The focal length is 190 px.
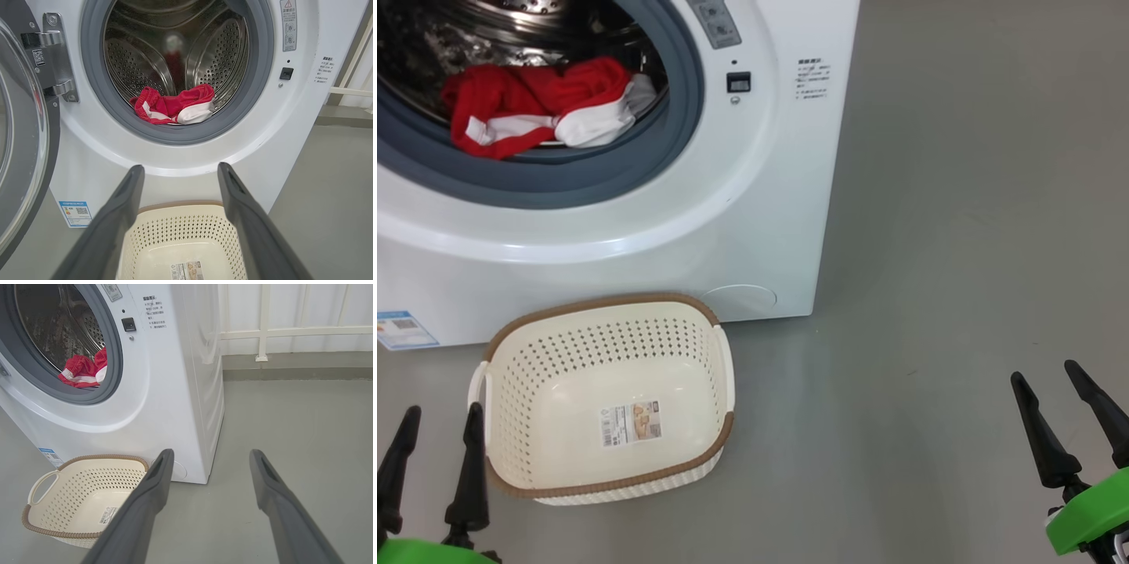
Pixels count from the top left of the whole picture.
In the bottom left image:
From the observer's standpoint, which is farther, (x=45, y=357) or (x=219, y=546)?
(x=45, y=357)

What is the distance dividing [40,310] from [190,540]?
2.405 feet

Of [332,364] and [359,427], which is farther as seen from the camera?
[332,364]

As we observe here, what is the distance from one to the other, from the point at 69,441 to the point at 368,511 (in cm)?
81.4

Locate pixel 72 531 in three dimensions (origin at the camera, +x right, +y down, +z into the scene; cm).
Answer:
(-31.4, 29.7, 55.0)

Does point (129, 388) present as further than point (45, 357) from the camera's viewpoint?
No

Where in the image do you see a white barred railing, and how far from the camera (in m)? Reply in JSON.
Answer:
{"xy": [307, 331], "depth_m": 0.938}

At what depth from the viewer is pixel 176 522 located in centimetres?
49.9

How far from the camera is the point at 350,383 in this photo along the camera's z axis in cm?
85.7

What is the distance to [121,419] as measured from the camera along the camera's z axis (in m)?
0.49

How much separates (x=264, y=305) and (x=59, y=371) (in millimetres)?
936

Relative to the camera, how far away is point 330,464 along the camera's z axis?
533 mm

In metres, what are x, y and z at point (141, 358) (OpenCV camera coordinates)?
(-0.085, -0.124, 0.372)

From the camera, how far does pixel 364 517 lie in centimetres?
40.0

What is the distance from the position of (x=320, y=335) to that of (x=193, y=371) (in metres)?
1.06

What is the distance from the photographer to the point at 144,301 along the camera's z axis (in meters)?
0.29

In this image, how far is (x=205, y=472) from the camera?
0.53 meters

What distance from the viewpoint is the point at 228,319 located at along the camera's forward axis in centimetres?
103.7
